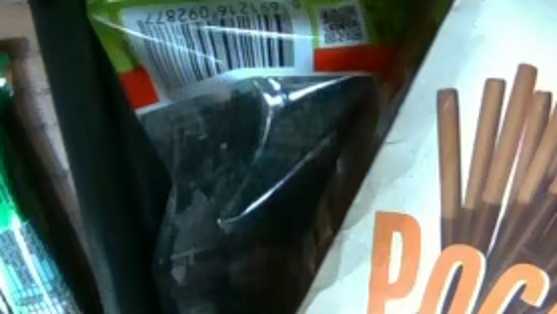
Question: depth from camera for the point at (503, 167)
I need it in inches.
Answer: roughly 4.8 in

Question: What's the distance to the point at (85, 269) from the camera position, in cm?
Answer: roughly 18.1 cm

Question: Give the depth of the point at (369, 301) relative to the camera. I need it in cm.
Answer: roughly 12.9 cm

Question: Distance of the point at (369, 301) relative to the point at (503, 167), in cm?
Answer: roughly 3.7 cm

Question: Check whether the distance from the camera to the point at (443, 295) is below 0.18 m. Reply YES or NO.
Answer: YES

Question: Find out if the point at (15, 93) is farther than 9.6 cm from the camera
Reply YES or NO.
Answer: YES

